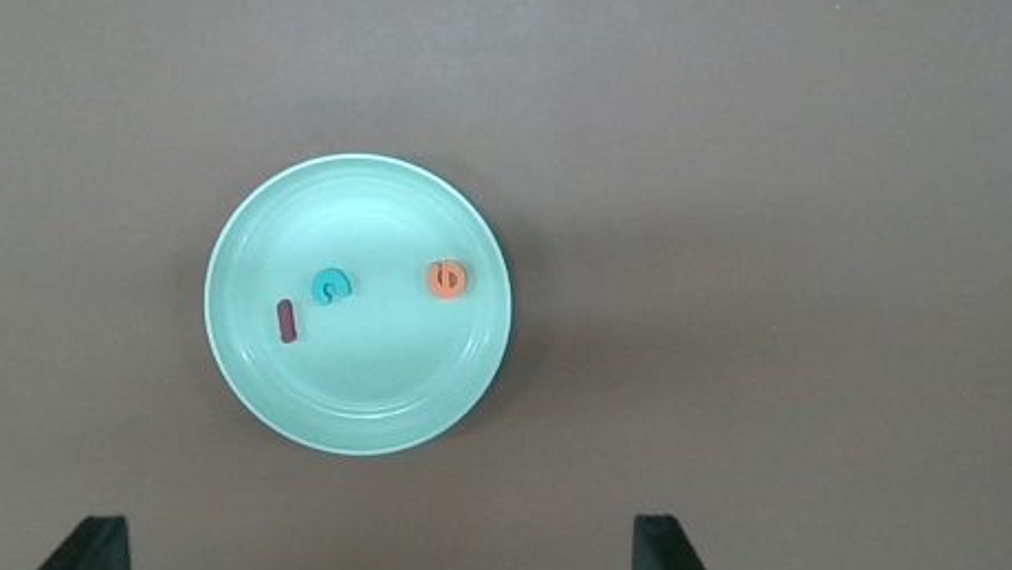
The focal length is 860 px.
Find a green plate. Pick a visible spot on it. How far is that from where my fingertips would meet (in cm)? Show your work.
Where the fingertips would meet: pixel (384, 534), depth: about 16.4 cm
Green plate: pixel (364, 390), depth: about 57.6 cm
Forward = object depth - fingertip depth = 57.6 - 16.4 = 41.2 cm
Right of the fingertips: about -3.9 cm
Down from the fingertips: about 5.8 cm
Distance = sqrt(forward^2 + right^2 + down^2) = sqrt(41.2^2 + (-3.9)^2 + 5.8^2) = 41.8 cm
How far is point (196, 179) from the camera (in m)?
0.57
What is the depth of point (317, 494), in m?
0.59
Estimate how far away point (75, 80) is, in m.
0.56
